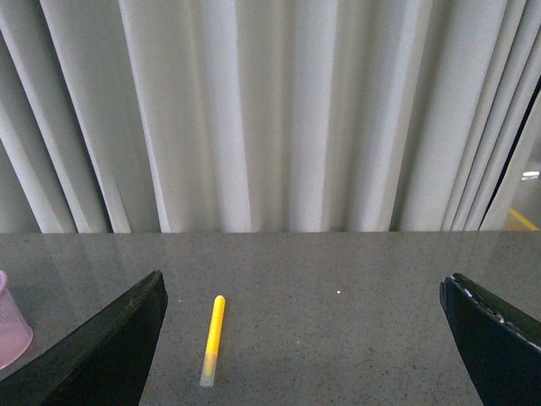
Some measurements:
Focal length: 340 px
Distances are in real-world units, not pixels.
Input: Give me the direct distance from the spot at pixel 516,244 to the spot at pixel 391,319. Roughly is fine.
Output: roughly 34 cm
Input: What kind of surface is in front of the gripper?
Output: A dark grey, speckled flat surface
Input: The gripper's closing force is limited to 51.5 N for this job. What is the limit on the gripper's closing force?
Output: 51.5 N
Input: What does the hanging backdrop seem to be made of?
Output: Pale fabric
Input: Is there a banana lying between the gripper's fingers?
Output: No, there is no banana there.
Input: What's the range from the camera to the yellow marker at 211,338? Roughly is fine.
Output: Somewhere near 43 cm.
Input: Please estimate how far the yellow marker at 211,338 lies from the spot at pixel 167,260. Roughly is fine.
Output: Just about 21 cm.
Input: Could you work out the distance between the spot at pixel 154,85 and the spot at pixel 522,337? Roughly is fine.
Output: Around 57 cm.
